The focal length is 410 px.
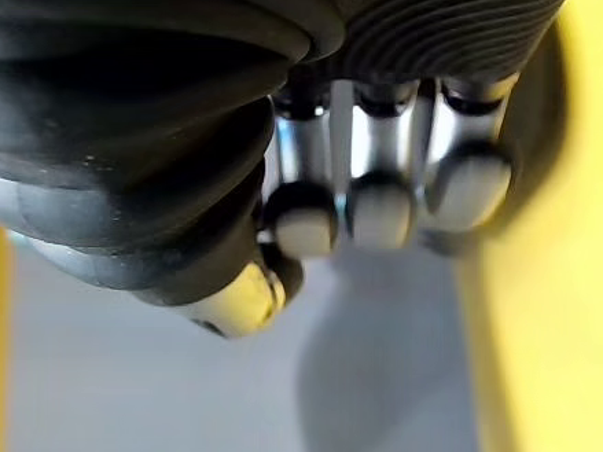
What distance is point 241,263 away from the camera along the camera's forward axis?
0.320 feet

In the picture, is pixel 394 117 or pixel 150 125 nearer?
pixel 150 125

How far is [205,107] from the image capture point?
56mm

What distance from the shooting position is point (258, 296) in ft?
0.384

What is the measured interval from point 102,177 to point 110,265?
3.0 cm

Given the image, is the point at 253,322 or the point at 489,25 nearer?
the point at 489,25

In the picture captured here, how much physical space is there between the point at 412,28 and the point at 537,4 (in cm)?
2.2

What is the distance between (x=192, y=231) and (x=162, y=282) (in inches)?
0.59

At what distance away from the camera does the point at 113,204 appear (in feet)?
0.206

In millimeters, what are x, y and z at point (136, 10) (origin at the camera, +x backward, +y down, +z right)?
(-46, -23, -17)

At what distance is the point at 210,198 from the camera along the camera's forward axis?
0.070 metres

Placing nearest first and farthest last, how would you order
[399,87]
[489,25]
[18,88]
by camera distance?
[18,88], [489,25], [399,87]

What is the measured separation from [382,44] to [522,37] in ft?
0.090

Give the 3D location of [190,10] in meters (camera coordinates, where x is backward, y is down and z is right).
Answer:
(-0.049, -0.024, -0.012)

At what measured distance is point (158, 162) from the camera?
6.1 cm

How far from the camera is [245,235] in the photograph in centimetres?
9.1

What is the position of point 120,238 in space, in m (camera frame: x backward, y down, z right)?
(-0.068, 0.002, -0.029)

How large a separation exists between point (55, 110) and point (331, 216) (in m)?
0.084

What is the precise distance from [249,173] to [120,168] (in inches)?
1.19

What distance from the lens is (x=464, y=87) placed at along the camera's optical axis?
0.098m

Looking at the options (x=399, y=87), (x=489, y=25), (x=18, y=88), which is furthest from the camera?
(x=399, y=87)

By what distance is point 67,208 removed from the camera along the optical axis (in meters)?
0.063

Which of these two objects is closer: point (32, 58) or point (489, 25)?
point (32, 58)
